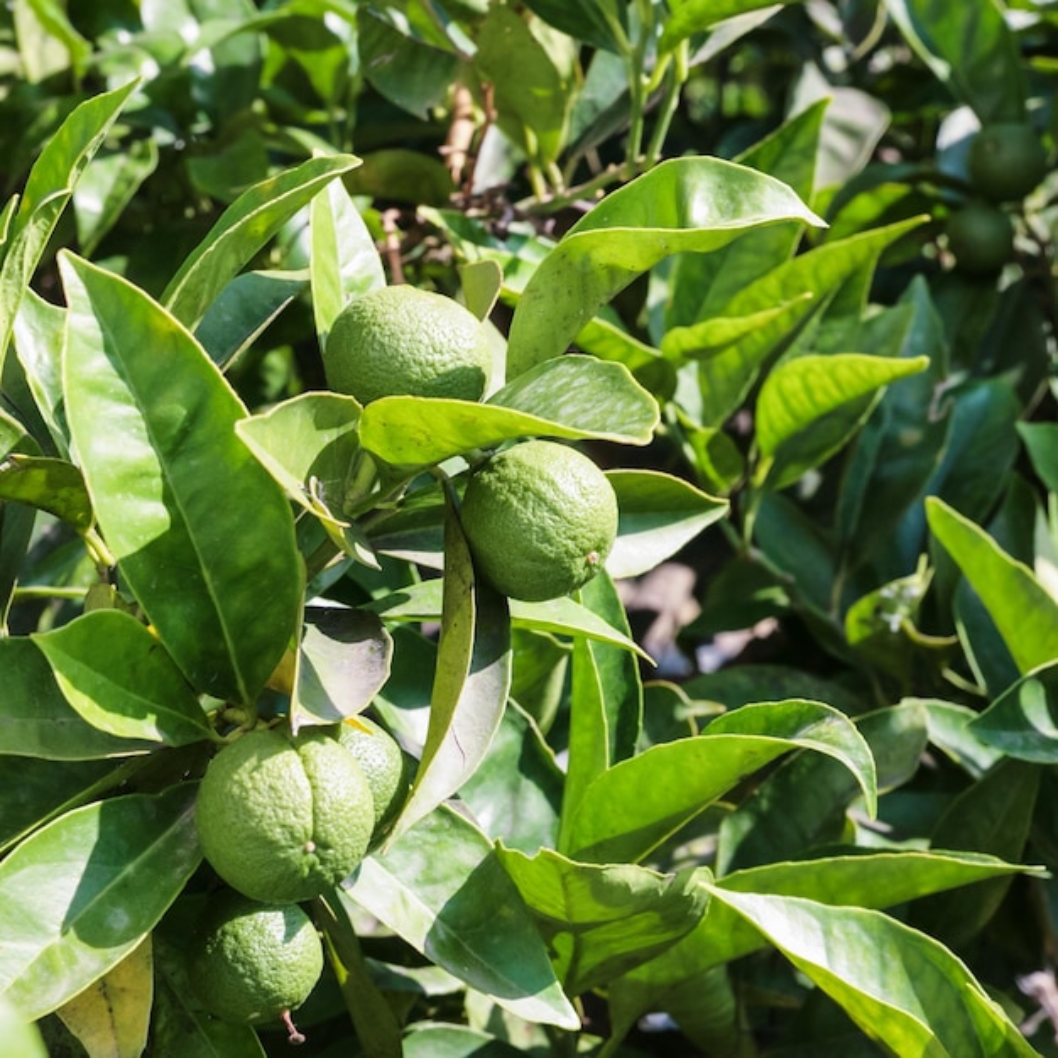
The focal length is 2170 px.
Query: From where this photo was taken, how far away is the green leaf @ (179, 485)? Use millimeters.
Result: I'd estimate 533 millimeters.
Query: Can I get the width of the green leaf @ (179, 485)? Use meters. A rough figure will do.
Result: Something like 0.04 meters.
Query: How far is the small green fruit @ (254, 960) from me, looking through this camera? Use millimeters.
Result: It's roughly 550 millimeters from the lens.
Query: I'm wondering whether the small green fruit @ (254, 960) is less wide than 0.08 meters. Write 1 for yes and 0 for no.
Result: 1
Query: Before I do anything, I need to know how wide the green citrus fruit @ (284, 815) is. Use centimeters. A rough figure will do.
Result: About 4 centimeters.
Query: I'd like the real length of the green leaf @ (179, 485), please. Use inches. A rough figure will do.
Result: around 5 inches
